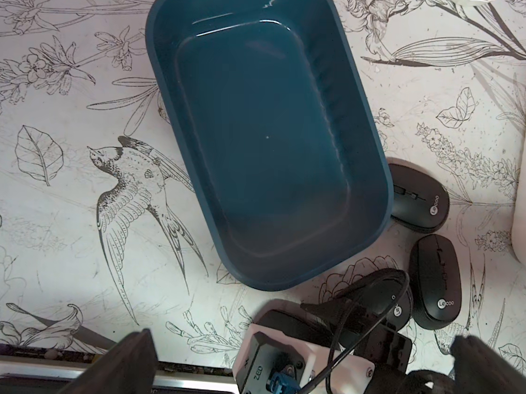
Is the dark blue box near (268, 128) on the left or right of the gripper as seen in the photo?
Left.
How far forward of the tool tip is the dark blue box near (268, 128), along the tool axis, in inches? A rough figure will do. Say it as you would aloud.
Ten inches.
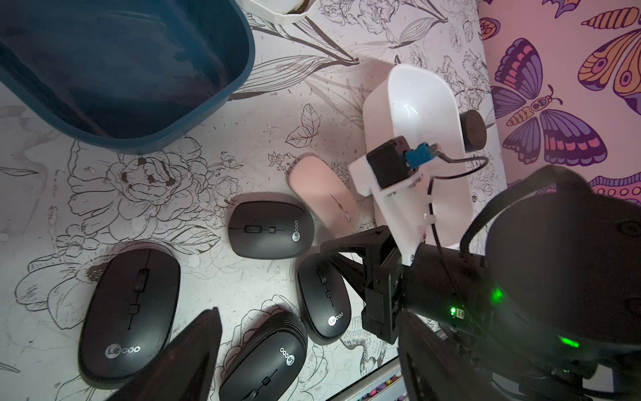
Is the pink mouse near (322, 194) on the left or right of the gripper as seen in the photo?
Right.
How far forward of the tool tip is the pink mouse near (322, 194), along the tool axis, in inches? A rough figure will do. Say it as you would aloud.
Eight inches.
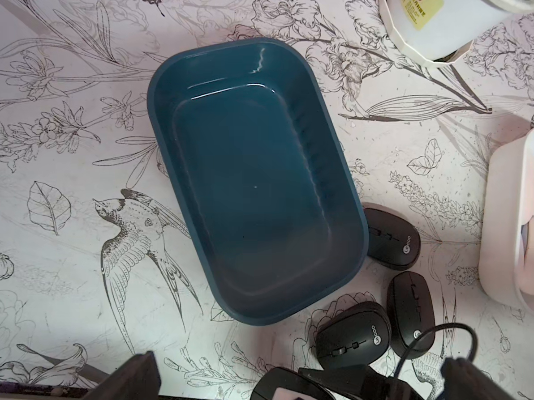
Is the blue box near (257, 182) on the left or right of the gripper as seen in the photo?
Left.
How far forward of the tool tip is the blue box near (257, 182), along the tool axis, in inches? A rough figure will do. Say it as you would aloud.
Ten inches.
